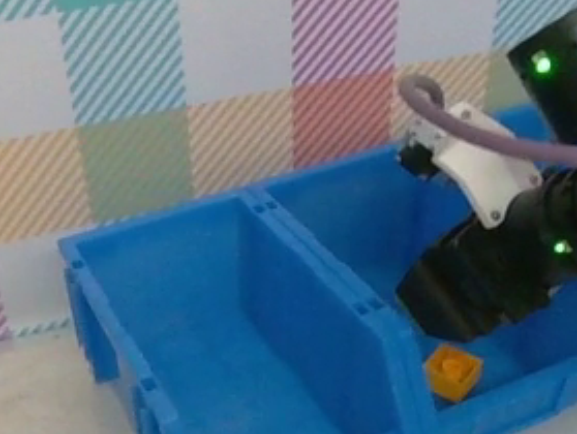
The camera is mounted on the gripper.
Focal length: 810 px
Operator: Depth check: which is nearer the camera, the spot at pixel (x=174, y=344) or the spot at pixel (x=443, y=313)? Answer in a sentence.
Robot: That's the spot at pixel (x=443, y=313).
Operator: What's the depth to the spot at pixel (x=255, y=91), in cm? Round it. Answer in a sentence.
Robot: The depth is 66 cm.
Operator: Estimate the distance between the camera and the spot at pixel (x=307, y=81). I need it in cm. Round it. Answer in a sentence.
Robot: Its depth is about 67 cm.
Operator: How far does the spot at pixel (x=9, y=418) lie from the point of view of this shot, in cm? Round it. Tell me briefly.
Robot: 58 cm from the camera.
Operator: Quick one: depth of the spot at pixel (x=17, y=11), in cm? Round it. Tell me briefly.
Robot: About 56 cm.
